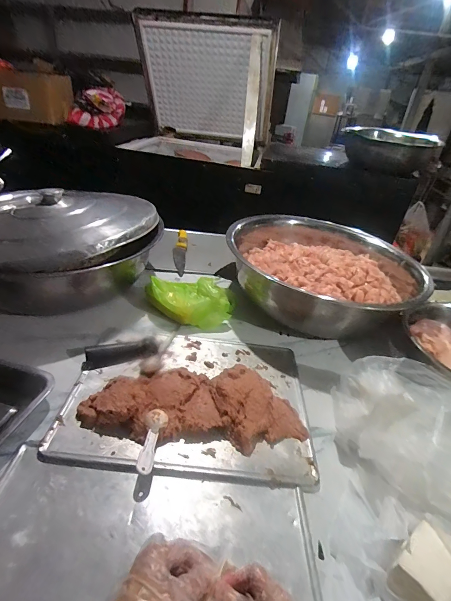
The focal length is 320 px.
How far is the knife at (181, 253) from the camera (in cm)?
114.7
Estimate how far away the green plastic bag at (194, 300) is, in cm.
85.1
